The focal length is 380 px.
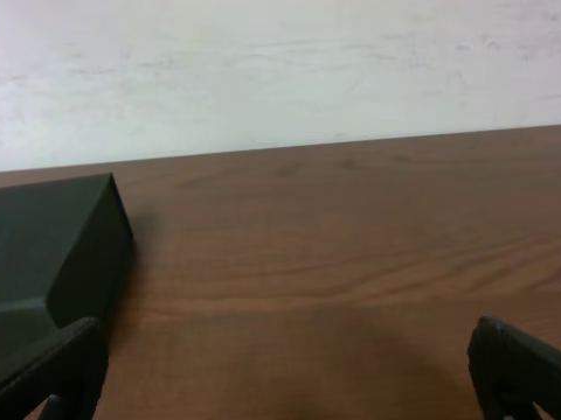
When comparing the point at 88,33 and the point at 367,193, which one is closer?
the point at 367,193

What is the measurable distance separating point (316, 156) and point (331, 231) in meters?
0.20

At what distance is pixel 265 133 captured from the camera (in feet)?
2.00

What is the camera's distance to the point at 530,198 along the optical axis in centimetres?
43.5

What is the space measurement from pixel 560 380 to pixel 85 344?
97mm

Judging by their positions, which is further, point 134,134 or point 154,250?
point 134,134

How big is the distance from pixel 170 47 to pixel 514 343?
0.57 m

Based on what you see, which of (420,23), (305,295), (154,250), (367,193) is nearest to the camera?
(305,295)

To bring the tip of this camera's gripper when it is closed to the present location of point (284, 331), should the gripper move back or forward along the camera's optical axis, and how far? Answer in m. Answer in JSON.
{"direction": "forward", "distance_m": 0.206}

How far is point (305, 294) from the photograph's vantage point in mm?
334

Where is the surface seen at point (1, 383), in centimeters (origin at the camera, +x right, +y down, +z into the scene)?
(-4.8, 3.0, 6.5)

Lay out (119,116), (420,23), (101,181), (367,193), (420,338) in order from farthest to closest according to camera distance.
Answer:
(119,116), (420,23), (367,193), (101,181), (420,338)

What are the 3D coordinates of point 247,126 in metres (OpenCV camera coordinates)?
(-0.053, -0.133, 0.604)

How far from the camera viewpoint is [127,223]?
411 millimetres

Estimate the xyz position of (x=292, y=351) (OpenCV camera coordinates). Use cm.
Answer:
(0.9, 10.7, 28.6)

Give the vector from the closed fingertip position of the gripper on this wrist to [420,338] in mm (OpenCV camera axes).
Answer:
(105, 63, 191)

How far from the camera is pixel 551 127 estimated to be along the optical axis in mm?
603

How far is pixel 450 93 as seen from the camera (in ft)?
1.90

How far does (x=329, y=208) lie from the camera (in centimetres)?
45.1

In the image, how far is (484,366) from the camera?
0.09 meters

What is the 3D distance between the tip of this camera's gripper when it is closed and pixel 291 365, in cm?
19.7

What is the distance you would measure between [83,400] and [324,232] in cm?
33.7

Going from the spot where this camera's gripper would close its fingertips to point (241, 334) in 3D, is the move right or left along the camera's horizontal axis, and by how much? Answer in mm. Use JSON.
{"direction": "left", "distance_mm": 32}

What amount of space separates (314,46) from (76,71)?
1.157 ft

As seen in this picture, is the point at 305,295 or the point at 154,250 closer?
the point at 305,295

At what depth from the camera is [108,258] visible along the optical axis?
343 millimetres

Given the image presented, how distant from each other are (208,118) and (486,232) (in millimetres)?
421
